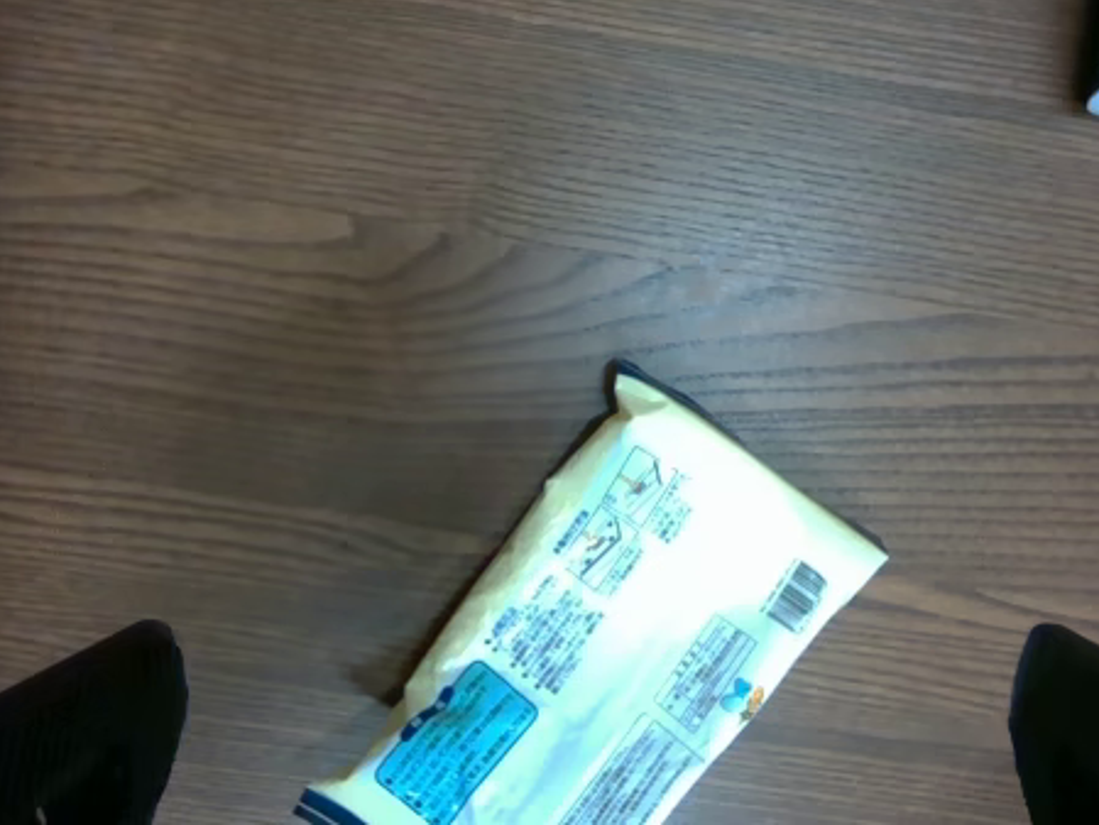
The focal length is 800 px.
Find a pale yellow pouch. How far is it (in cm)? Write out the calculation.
Position in the image: (671, 576)
Endpoints: (472, 592), (706, 766)
Size in the image = sqrt((706 - 472)**2 + (766 - 592)**2) = 292 px
True size ~ 11.3 cm
Distance = focal length * true size / size in the image = 800 * 11.3 / 292 = 31.0 cm
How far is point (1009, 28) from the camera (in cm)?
33.7
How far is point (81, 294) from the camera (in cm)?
32.5
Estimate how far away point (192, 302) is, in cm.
32.7
